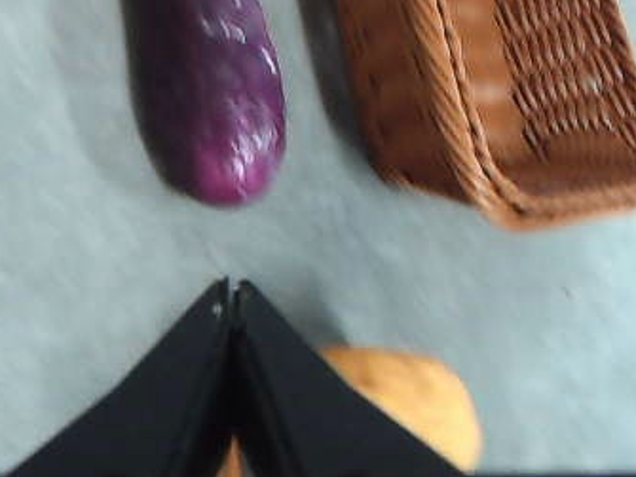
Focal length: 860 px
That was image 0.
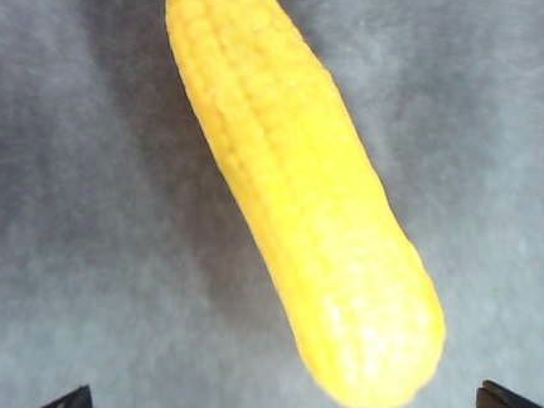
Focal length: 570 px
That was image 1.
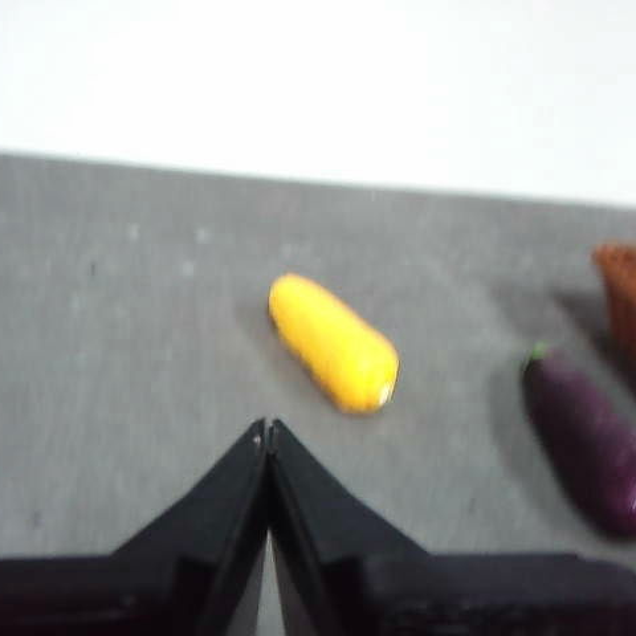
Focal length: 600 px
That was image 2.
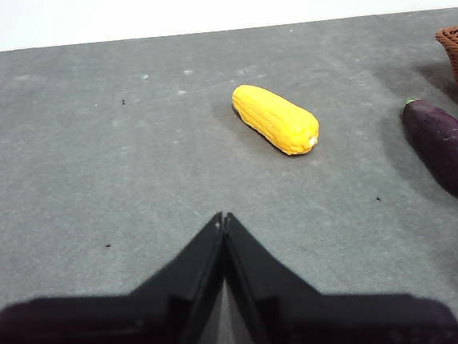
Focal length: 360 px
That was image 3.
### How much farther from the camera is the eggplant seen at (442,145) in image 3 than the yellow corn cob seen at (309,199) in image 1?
164 mm

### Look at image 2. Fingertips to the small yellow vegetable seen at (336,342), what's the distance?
246 mm

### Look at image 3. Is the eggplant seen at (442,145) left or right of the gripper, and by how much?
right: 190 mm

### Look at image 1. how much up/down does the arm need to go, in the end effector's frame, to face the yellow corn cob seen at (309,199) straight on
up: 40 mm

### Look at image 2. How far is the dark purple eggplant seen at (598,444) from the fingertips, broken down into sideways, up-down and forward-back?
right: 179 mm, down: 106 mm, forward: 168 mm

